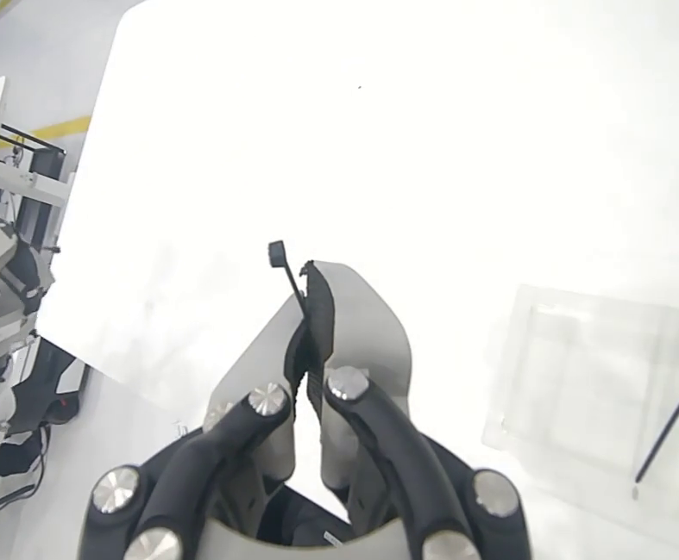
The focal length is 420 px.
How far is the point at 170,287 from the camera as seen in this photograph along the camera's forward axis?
45.5cm

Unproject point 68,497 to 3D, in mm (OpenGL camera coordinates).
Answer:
(-1314, -1061, -1742)

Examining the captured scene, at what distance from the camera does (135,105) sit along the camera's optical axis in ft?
1.91

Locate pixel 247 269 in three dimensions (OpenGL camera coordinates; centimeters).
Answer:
(-9.3, 1.1, -39.4)

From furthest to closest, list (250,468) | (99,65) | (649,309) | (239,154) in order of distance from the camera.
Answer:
(99,65)
(239,154)
(649,309)
(250,468)

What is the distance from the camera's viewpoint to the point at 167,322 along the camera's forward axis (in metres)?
0.44

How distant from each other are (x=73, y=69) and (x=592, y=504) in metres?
3.01

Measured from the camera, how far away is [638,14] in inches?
10.18

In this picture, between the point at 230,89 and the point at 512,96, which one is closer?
the point at 512,96

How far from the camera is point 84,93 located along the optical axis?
2147 mm

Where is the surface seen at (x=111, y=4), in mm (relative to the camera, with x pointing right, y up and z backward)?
(-1248, 1509, -2099)

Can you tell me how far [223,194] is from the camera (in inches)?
17.18

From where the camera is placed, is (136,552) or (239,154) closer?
(136,552)

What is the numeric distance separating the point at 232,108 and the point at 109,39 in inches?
88.89

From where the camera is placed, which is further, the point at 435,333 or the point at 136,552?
the point at 435,333

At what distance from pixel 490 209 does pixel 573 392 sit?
0.13 m

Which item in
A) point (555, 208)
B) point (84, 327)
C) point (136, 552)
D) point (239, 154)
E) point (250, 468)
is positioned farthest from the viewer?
point (84, 327)

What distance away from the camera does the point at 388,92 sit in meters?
0.34

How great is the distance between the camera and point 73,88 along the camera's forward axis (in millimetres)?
2232

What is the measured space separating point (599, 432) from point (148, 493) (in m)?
0.24

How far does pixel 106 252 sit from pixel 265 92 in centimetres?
33.1

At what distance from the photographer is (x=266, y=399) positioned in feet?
0.26

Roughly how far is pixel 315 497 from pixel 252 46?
47.8cm
